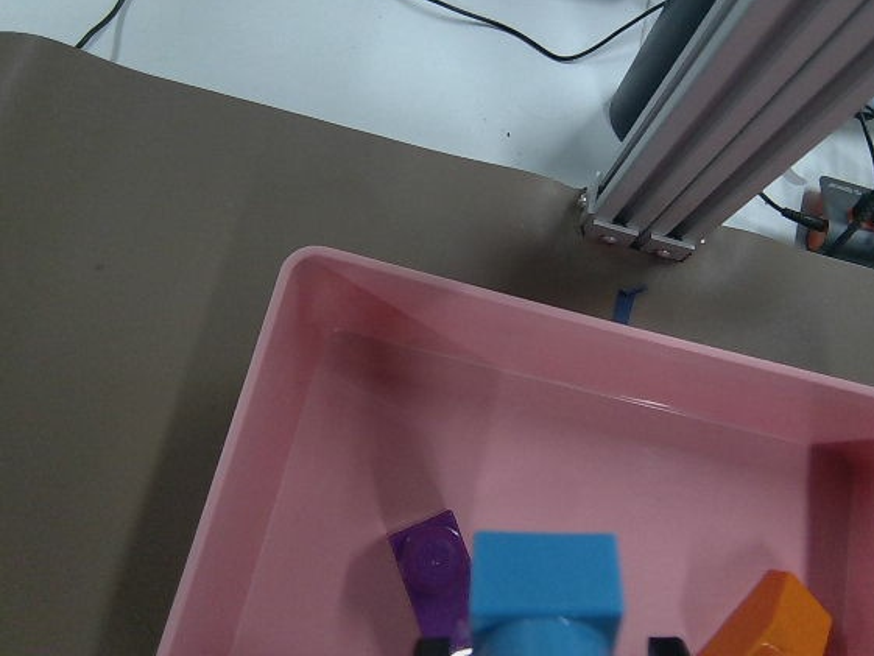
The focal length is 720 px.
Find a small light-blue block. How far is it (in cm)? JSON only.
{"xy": [527, 577], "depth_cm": 14.0}
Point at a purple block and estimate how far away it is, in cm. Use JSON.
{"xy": [430, 553], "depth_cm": 32.0}
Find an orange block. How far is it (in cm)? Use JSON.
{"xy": [781, 620], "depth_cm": 34.3}
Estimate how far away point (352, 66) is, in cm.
55.8
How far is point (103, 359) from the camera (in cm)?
36.7
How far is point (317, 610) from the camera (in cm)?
34.6
